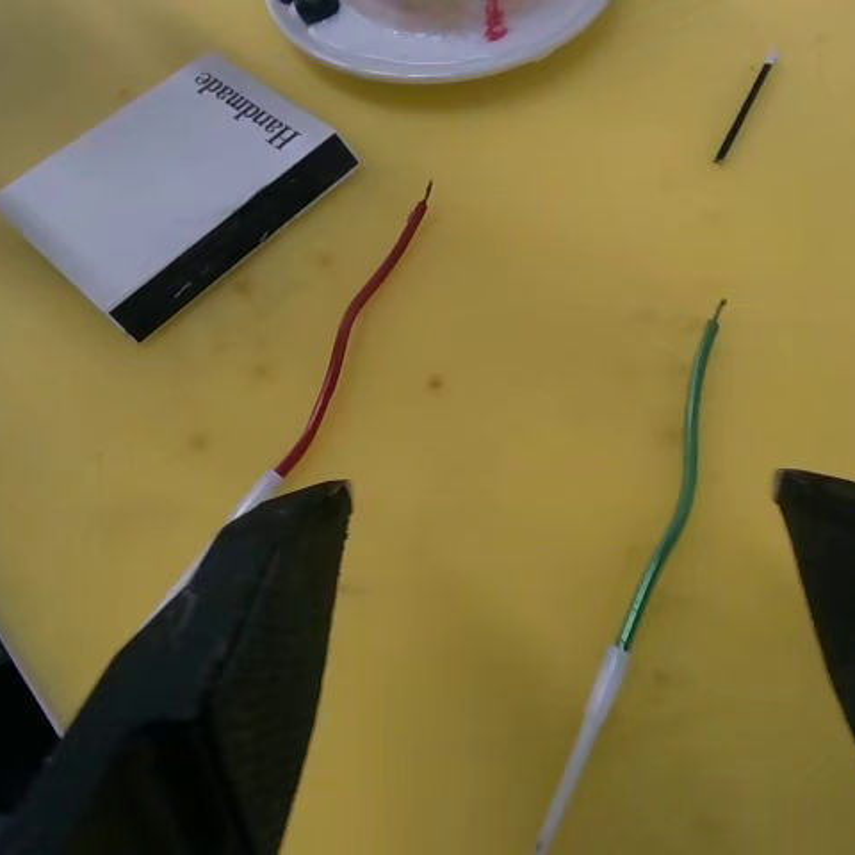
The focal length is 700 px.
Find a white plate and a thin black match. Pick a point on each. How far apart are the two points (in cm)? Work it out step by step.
White plate: pixel (351, 43), depth ≈ 22.2 cm
Thin black match: pixel (770, 61), depth ≈ 22.4 cm
Difference in the image plane ≈ 13.6 cm
Depth difference = 22.4 - 22.2 = 0.2 cm
Total distance = √(difference in the image plane² + depth difference²) = √(13.6² + 0.2²) = 13.6 cm
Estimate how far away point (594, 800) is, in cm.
12.8
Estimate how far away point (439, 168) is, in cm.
20.9
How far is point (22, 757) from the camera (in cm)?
13.5
